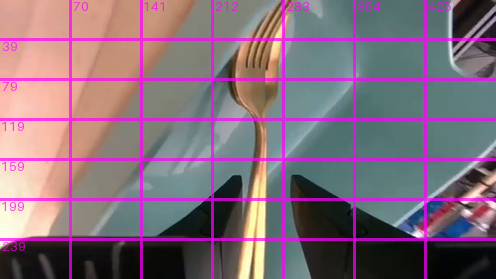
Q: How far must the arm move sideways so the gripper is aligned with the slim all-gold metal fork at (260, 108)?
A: Left by 4 mm.
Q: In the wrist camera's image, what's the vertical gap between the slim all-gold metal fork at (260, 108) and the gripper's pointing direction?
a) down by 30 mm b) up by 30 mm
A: b
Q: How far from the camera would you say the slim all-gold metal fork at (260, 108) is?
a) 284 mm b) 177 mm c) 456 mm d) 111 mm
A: d
